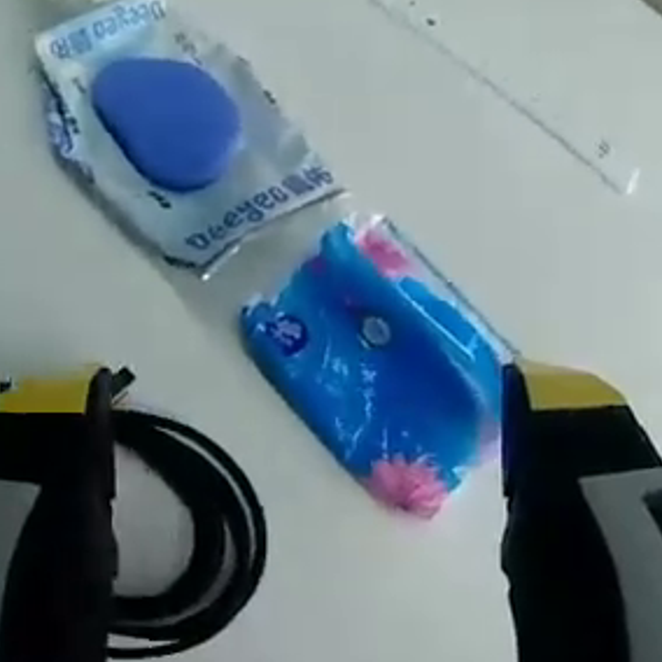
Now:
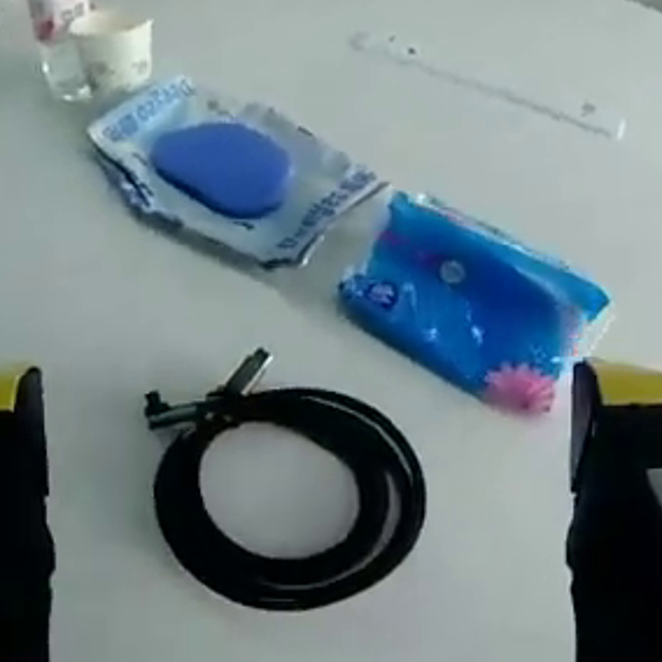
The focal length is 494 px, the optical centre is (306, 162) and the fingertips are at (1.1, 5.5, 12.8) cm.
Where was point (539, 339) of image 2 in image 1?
[450, 439]
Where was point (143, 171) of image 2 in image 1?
[78, 102]
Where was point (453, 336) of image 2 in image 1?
[350, 406]
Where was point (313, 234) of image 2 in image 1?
[229, 240]
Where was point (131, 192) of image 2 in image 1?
[57, 126]
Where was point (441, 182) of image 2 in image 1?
[409, 206]
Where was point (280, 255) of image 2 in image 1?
[186, 255]
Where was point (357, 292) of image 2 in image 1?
[260, 325]
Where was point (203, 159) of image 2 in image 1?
[146, 103]
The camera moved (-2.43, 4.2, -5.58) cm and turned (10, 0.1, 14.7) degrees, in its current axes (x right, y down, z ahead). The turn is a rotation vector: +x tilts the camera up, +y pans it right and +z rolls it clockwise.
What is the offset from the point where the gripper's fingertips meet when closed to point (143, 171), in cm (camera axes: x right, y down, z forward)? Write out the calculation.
In image 1: (78, 102)
Lens distortion: large, but it has little effect on this depth
Corrected for the turn = (78, 102) rotated by (-10, -0.1, -14.7) degrees = (79, 248)
Disparity in y = 248 - 171 = 77 px
Pixels from centre = 248 - 162 = 86 px
Depth = (focal length · move down - pixels from centre · move ahead) / disparity = (494 · 4.2 - 86 · (-5.58)) / 77 = (2074.8 - (-479.88)) / 77 = 2554.68 / 77 = 33.2 cm
Right of the camera ≈ -11.3 cm
Down from the camera ≈ 0.6 cm
Offset = (right, down, depth) - fingertips = (-11.3, 0.6, 33.2) - (1.1, 5.5, 12.8) = (-12.4, -4.9, 20.4) cm
Would closing now pinch that exact spot? no
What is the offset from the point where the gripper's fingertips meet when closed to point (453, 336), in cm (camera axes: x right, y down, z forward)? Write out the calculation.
In image 1: (350, 406)
Lens distortion: large, but it has little effect on this depth
Corrected for the turn = (350, 406) rotated by (-10, -0.1, -14.7) degrees = (433, 501)
Disparity in y = 501 - 336 = 165 px
Pixels from centre = 501 - 162 = 339 px
Depth = (focal length · move down - pixels from centre · move ahead) / disparity = (494 · 4.2 - 339 · (-5.58)) / 165 = (2074.8 - (-1891.62)) / 165 = 3966.42 / 165 = 24.0 cm
Right of the camera ≈ 7.7 cm
Down from the camera ≈ 9.2 cm
Offset = (right, down, depth) - fingertips = (7.7, 9.2, 24.0) - (1.1, 5.5, 12.8) = (6.6, 3.7, 11.2) cm
Would closing now pinch that exact spot? no
